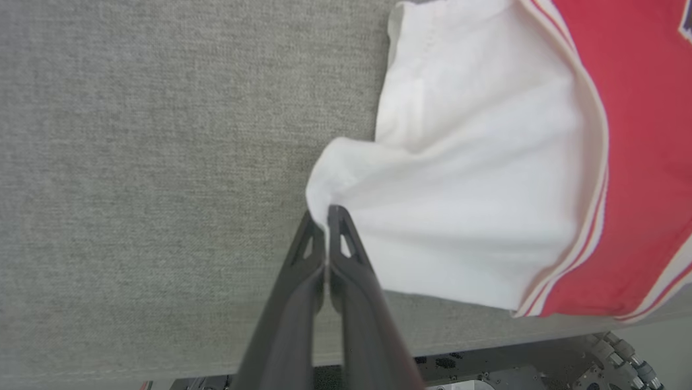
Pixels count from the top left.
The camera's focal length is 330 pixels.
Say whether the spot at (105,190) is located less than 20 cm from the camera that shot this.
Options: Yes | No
Yes
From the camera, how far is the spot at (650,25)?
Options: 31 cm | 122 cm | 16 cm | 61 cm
16 cm
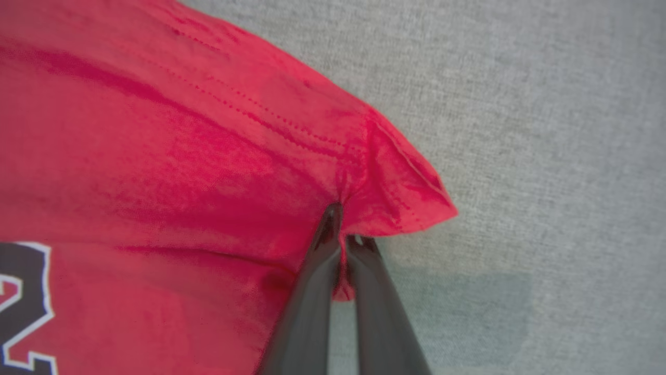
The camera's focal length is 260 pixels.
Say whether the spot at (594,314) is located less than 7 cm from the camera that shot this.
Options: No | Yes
No
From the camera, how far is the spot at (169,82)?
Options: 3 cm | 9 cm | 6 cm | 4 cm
9 cm
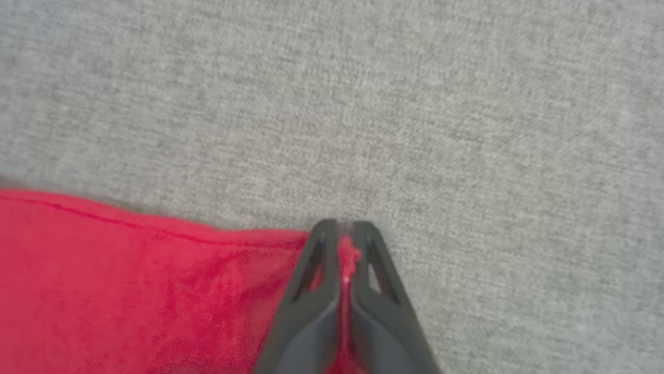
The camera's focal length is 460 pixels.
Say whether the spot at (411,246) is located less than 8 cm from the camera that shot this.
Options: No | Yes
No
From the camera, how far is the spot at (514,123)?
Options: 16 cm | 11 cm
11 cm
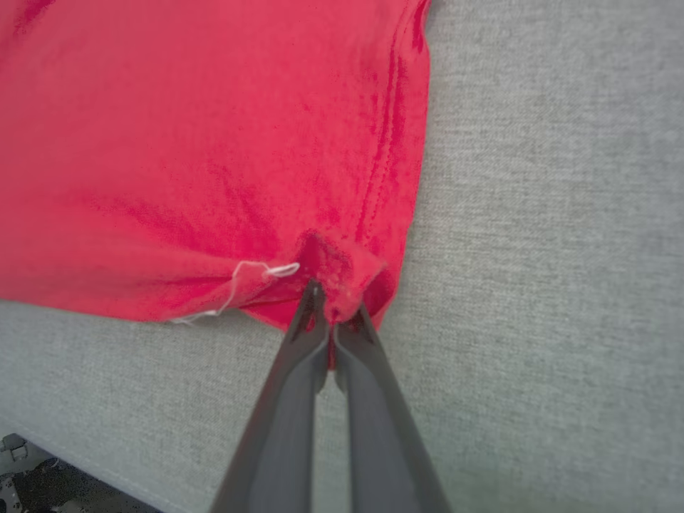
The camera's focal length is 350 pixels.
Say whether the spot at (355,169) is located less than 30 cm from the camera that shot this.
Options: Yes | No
Yes
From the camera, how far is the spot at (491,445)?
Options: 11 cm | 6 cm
11 cm
